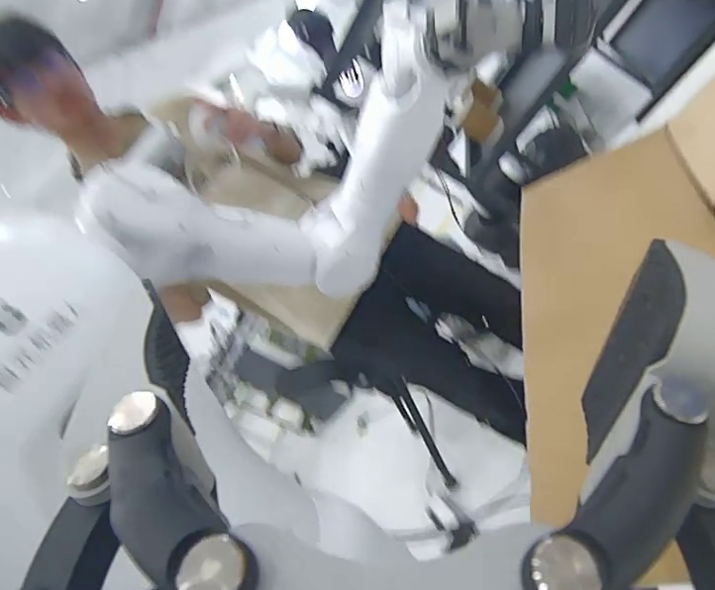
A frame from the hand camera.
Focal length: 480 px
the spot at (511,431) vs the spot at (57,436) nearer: The spot at (57,436)
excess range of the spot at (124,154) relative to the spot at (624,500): 33.0 inches
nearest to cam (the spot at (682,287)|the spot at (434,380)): The spot at (682,287)
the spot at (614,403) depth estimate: 3.2 inches
